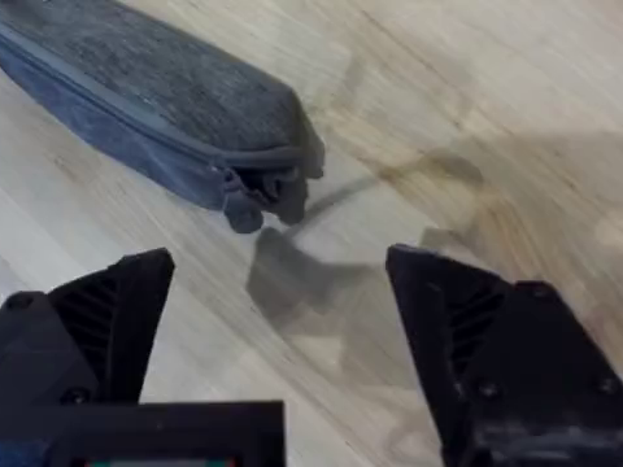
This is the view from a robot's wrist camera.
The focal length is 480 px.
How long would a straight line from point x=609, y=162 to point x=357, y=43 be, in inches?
5.6 in
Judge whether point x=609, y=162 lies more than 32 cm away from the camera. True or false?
False
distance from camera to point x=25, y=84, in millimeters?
248 mm
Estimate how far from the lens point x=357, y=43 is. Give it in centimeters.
26.5 cm
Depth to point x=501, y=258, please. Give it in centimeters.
26.2 cm
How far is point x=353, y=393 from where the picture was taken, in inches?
11.5 in
